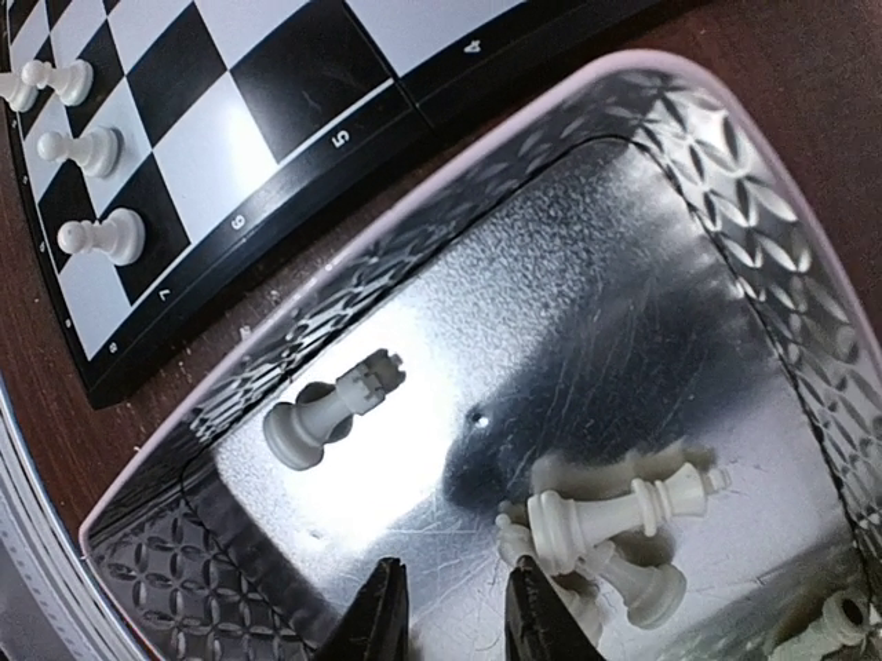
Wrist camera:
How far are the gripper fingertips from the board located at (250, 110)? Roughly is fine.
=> 116 mm.
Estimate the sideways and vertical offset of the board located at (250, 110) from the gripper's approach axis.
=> Left by 48 mm; up by 95 mm.
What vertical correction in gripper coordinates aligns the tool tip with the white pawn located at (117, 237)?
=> Up by 68 mm.
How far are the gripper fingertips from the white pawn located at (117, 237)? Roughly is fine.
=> 119 mm.
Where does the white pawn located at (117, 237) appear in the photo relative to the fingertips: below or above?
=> Above.
